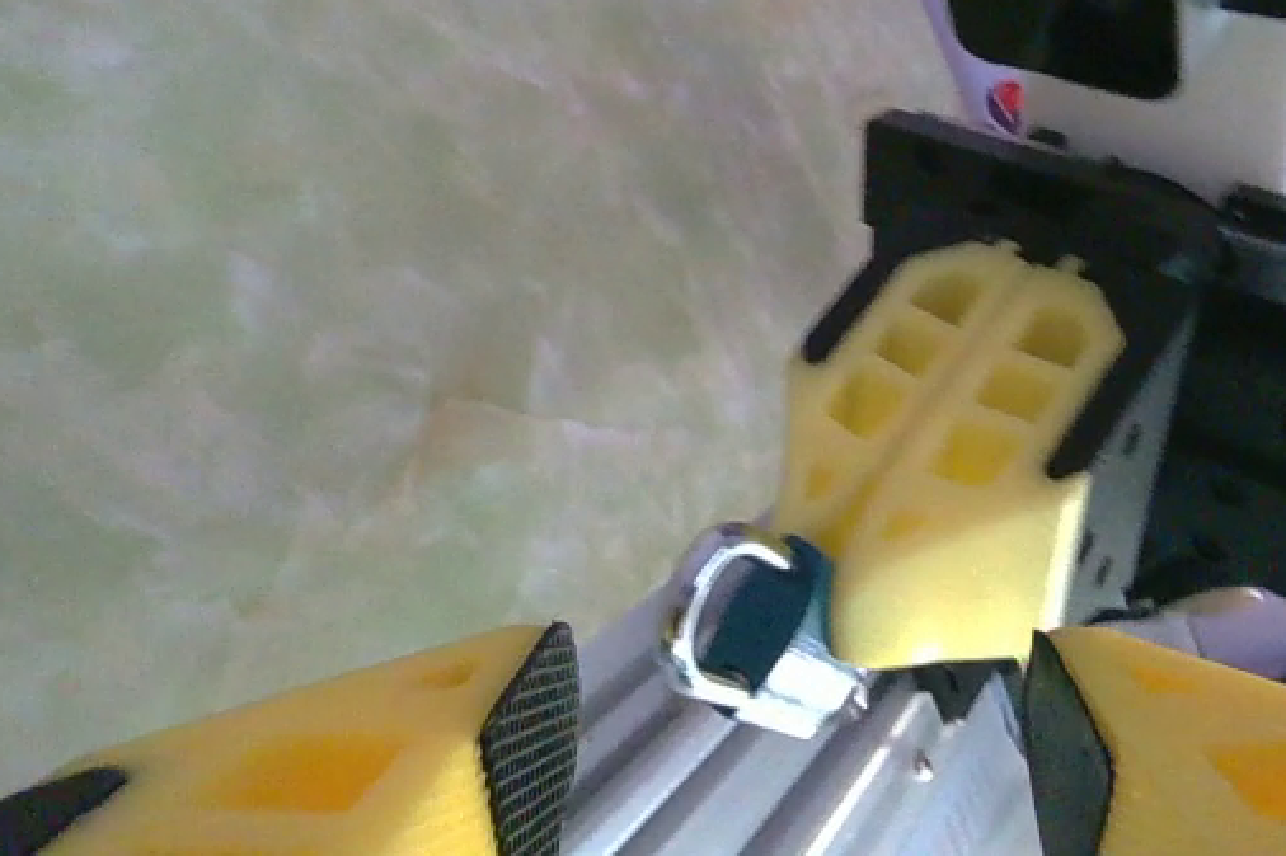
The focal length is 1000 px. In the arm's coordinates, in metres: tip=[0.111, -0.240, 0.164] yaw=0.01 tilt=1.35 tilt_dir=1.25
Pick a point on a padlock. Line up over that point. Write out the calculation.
Padlock: pixel (745, 623)
Spot straight below the gripper: (64, 795)
Error right in the picture: about 0.021 m
Error up in the picture: about 0.011 m
Picture right, in the arm's axes = (cos(yaw), sin(yaw)) = (cos(0.01), sin(0.01)) = (1.000, 0.010)
Picture up, in the arm's axes = (-sin(yaw), cos(yaw)) = (-0.010, 1.000)
Move = error right * picture right + error up * picture up = 0.021 * (1.000, 0.010) + 0.011 * (-0.010, 1.000) = (0.021, 0.011) m
New position = tip + move = (0.111, -0.240) + (0.021, 0.011) = (0.132, -0.229) m
Length of the move = sqrt(0.021^2 + 0.011^2) = 0.024 m
Already lined up (within 0.02 m)? 0.024 >= 0.02, so no
